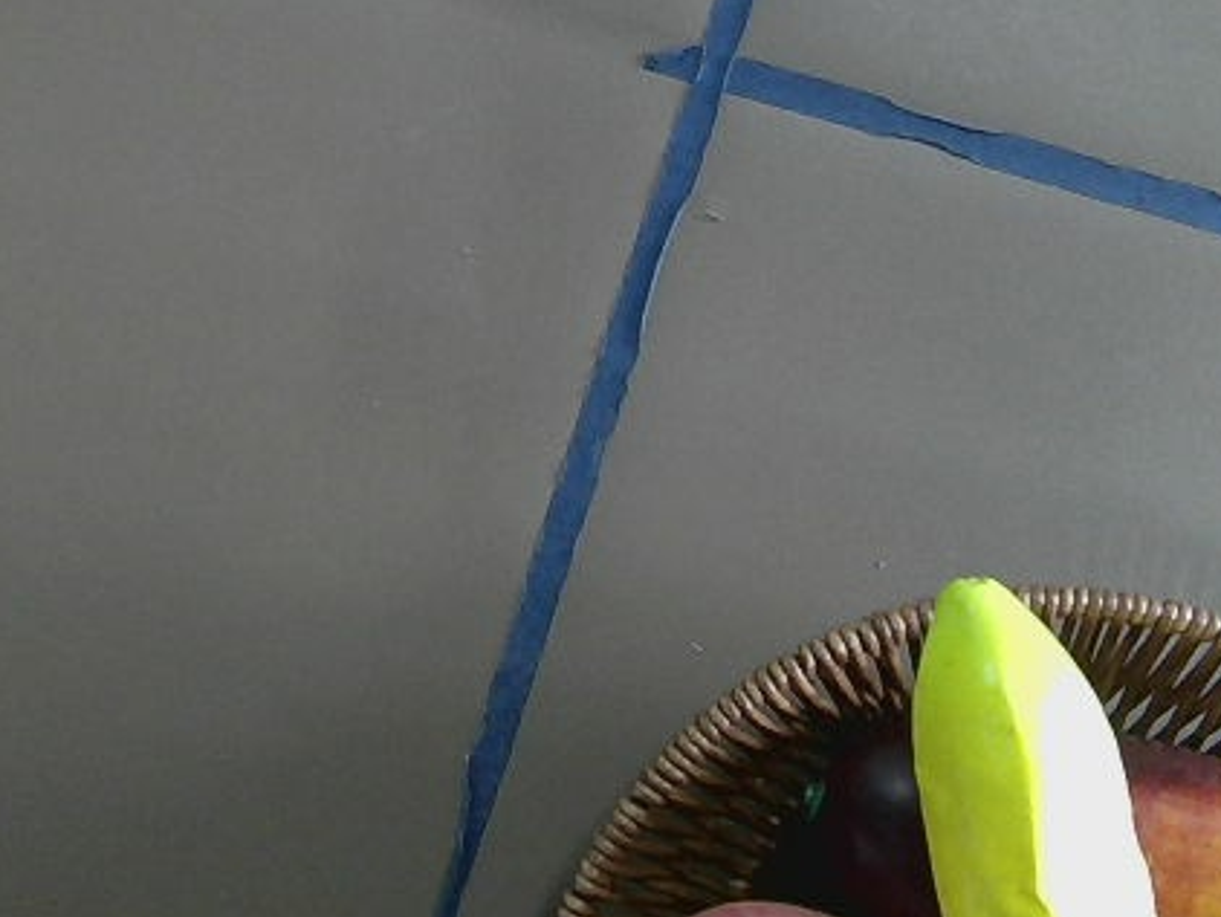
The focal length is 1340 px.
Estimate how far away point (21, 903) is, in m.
0.351
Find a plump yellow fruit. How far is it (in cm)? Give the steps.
Location: (1034, 851)
Opposite edges: (936, 884), (1142, 853)
Size in pixels = sqrt((1142 - 936)^2 + (884 - 853)^2) = 208 px
Physical size: about 3.7 cm
Distance from the camera = focal length * physical size / size in pixels = 1340 * 3.7 / 208 = 23.8 cm
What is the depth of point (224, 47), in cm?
35.7
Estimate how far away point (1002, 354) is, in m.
0.342
